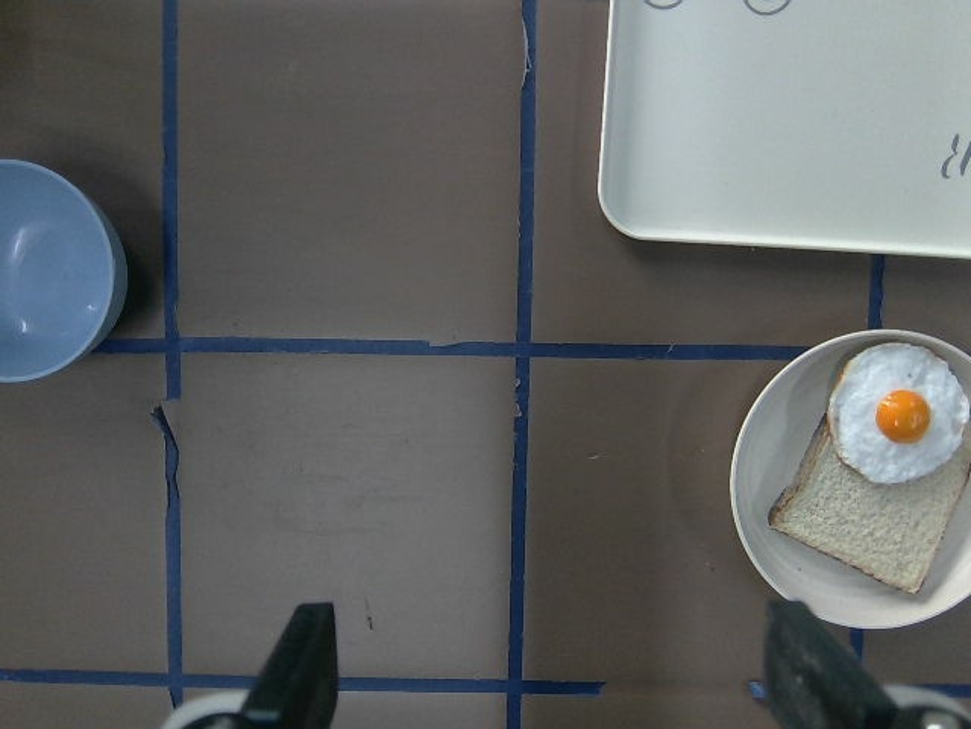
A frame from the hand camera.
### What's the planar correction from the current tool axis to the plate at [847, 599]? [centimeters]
right: 22.8 centimeters and down: 13.5 centimeters

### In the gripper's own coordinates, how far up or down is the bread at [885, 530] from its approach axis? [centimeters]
down: 8.6 centimeters

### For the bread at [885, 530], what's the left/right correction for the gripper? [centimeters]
right: 24.9 centimeters

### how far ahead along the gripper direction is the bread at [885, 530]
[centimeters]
30.3 centimeters

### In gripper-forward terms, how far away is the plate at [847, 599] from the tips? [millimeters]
304 millimeters

